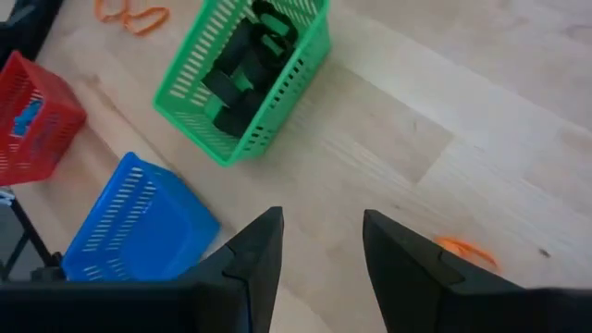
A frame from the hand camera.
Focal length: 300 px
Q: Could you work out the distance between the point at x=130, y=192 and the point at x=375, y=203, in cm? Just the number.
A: 25
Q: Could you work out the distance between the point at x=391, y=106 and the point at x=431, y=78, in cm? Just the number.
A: 4
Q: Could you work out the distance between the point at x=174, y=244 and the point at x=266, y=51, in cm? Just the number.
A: 22
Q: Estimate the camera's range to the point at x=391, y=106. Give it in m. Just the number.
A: 0.25
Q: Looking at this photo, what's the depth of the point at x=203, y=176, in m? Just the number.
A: 0.32
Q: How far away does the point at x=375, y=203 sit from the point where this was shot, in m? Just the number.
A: 0.25
